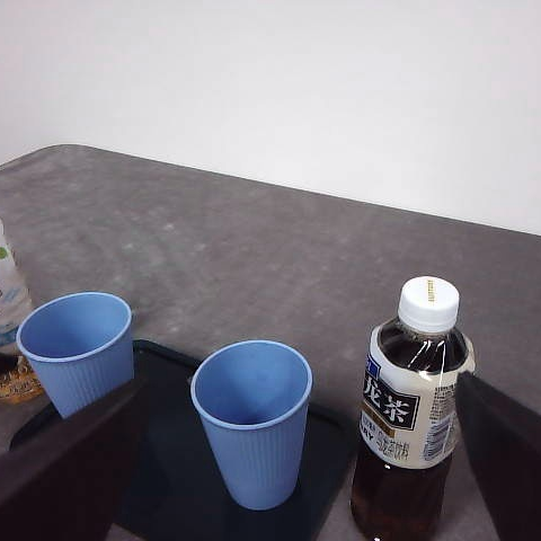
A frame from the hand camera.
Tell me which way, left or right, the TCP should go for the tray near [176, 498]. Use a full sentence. To reach the tray near [176, 498], the hand has to go left.
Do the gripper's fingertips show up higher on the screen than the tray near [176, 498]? Yes.
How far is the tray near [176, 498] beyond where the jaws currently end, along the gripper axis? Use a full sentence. For the fingertips to be even with the tray near [176, 498], the arm must advance 197 mm.
